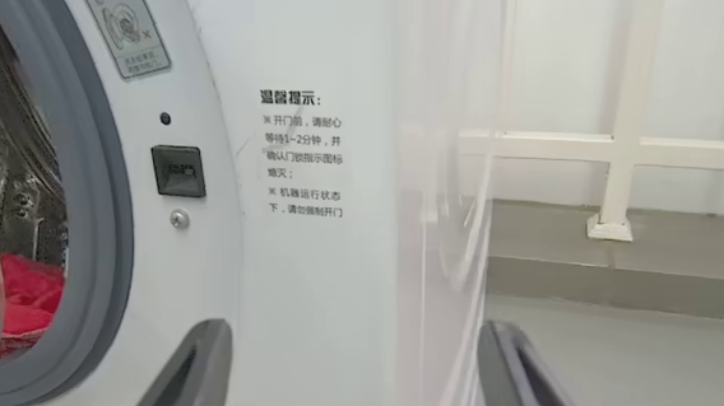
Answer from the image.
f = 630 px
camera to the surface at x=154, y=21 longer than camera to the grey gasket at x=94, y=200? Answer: no
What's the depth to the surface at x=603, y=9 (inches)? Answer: 38.1 inches
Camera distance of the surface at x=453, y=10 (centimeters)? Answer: 27.5 centimeters
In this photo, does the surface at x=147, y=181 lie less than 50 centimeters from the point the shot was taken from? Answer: yes
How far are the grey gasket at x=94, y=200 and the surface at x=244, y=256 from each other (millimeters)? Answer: 81 millimeters
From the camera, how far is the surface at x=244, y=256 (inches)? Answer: 9.6 inches
